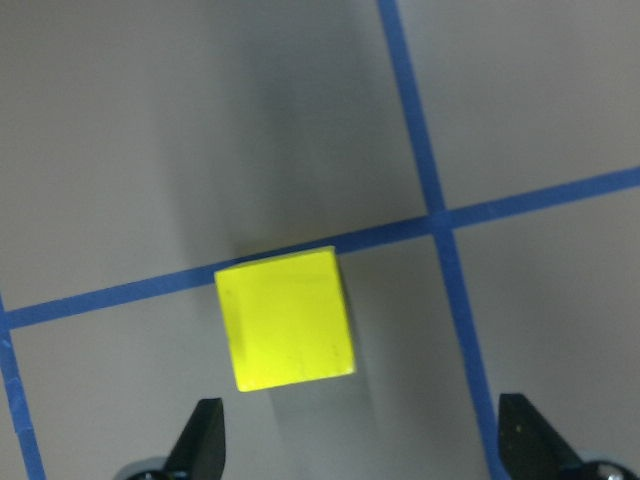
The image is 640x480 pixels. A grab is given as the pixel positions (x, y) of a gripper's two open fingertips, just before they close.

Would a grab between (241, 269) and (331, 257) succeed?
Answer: No

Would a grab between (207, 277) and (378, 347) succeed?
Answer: Yes

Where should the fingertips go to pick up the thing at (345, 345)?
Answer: [[219, 323], [369, 296]]

